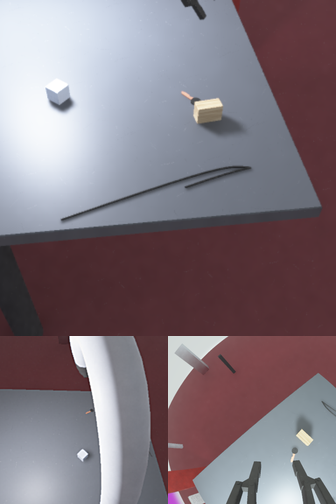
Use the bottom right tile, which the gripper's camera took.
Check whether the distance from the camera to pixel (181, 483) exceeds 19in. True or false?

True

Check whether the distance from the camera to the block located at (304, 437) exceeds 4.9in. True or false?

True

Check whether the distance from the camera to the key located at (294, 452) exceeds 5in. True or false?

True

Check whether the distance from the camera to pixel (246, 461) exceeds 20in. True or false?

False

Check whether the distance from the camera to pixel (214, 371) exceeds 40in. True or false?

True

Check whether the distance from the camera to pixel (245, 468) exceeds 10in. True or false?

True

